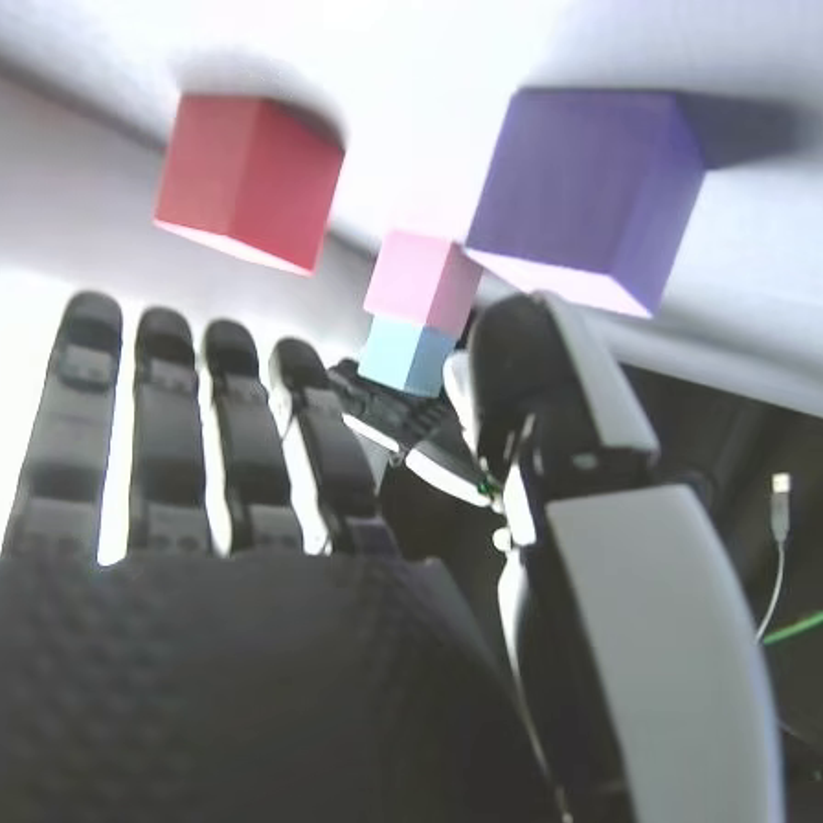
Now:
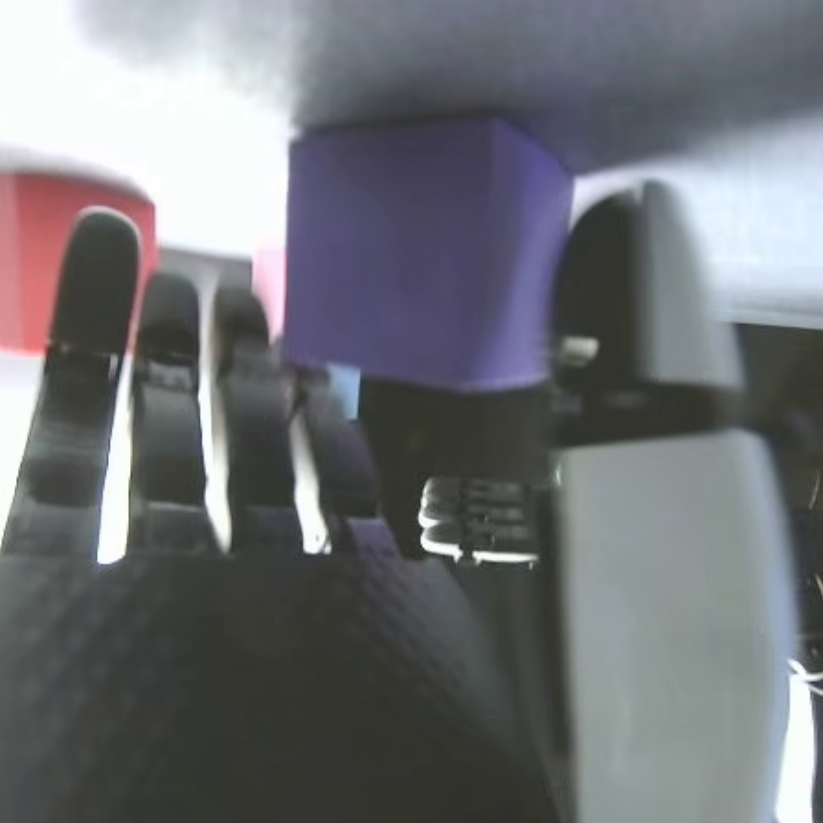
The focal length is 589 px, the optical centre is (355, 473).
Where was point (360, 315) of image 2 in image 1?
[539, 222]
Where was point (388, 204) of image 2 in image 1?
[578, 149]
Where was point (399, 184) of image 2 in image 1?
[590, 136]
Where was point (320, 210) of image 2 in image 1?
[524, 147]
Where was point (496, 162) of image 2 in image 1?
[664, 130]
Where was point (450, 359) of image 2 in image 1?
[602, 257]
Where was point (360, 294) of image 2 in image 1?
[542, 208]
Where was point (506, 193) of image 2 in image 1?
[665, 153]
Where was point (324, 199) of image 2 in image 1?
[529, 140]
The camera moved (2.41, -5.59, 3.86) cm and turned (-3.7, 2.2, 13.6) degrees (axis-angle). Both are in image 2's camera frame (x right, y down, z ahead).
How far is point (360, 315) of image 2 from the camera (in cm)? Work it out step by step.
Match in image 1: (539, 222)
Lens distortion: small
With the camera's turn undone = (539, 222) rotated by (3.7, -2.2, -13.6) degrees = (450, 144)
Disparity in y = 144 - 315 = -171 px
Pixels from centre = 144 - 473 = -329 px
Depth = (focal length * move down - pixels from centre * move ahead) / disparity = (589 * (-5.59) - (-329) * 3.86) / (-171) = (-3292.51 - (-1269.94)) / (-171) = -2022.57 / (-171) = 11.8 cm
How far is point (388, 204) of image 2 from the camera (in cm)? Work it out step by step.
Match in image 1: (578, 149)
Lens distortion: too large to triangulate
Depth: about 10.8 cm
